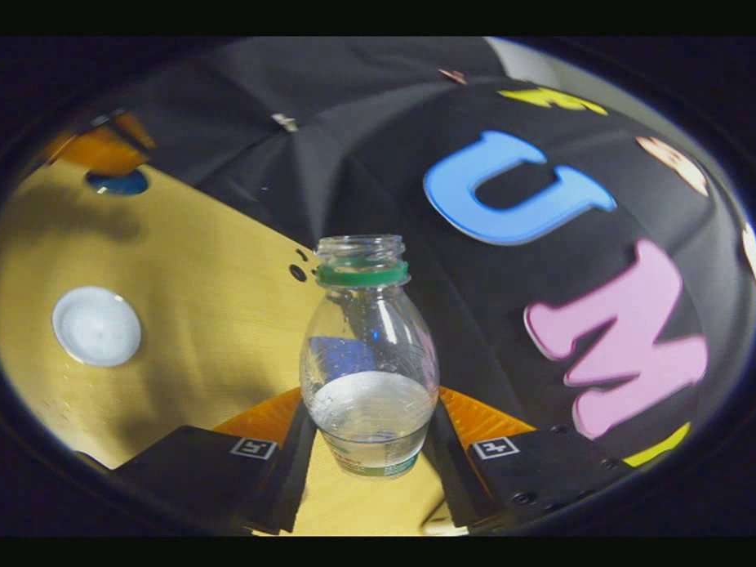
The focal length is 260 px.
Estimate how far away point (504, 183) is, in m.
0.401
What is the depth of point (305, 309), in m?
0.418
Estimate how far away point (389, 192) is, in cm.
46.9
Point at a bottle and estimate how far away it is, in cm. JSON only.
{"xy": [368, 371], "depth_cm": 9.2}
